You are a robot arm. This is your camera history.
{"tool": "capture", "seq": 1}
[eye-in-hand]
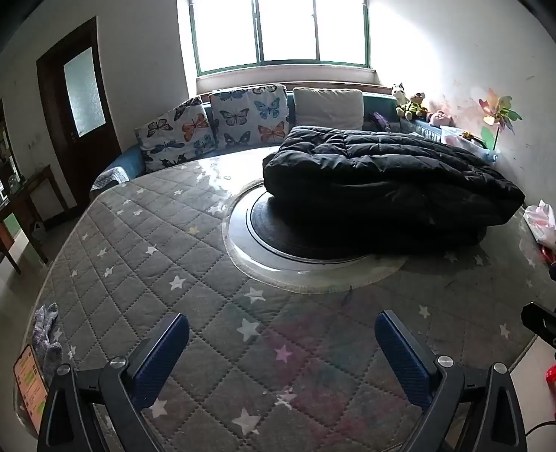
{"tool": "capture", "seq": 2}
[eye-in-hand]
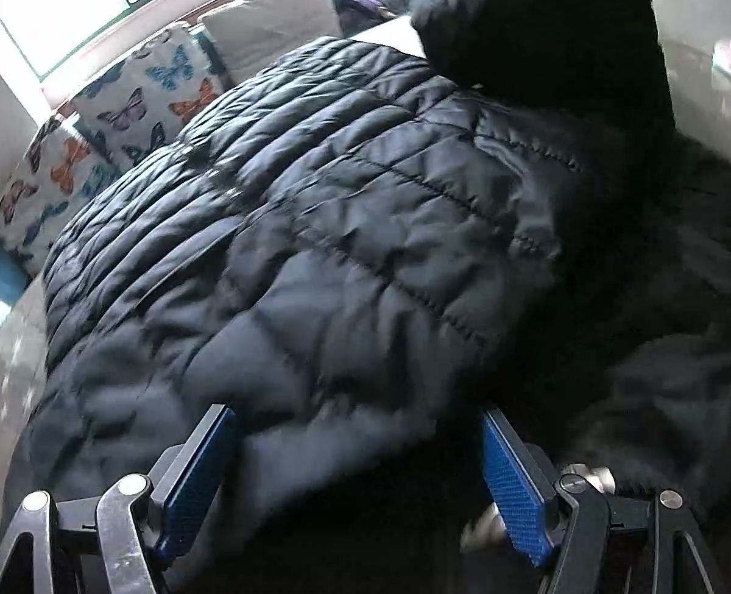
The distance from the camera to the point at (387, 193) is 18.9 cm.
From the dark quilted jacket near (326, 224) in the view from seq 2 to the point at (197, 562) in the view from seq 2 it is 16.8 cm.
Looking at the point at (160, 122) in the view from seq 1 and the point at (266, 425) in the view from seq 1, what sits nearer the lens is the point at (266, 425) in the view from seq 1.
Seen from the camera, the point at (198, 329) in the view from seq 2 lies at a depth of 17.5 cm.
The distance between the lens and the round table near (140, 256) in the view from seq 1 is 32.1 cm.
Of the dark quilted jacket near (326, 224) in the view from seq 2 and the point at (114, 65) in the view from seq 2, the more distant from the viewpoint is the point at (114, 65) in the view from seq 2.
